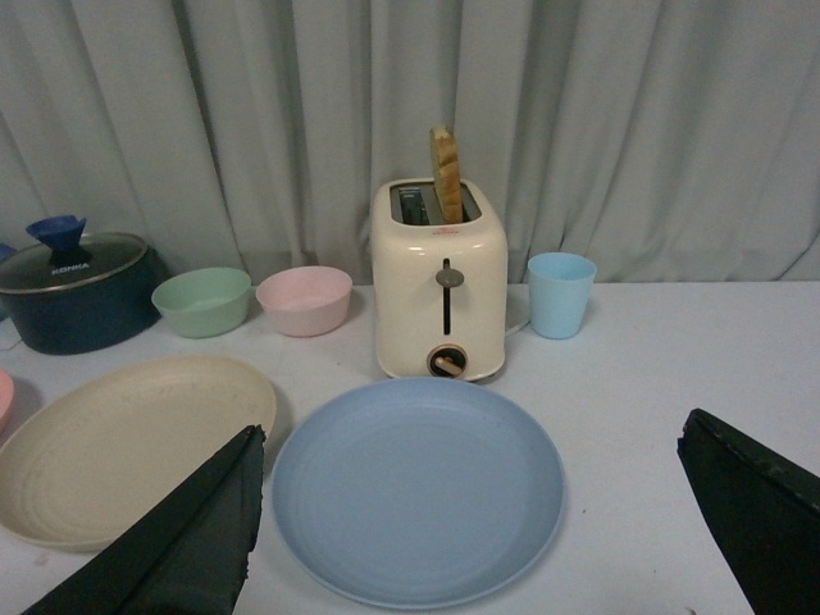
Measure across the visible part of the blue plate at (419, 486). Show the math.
True size ≈ 21.8 cm
Edges: (273, 493), (563, 493)
Size in the image = 563 − 273 = 290 px
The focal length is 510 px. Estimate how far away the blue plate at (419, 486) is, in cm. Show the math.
Distance = focal length × true size / size in the image = 510 × 21.8 / 290 = 38.3 cm
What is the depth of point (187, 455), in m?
0.45
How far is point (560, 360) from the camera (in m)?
0.56
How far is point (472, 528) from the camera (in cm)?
37.6
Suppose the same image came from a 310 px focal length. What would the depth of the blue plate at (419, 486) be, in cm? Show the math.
Distance = focal length × true size / size in the image = 310 × 21.8 / 290 = 23.3 cm
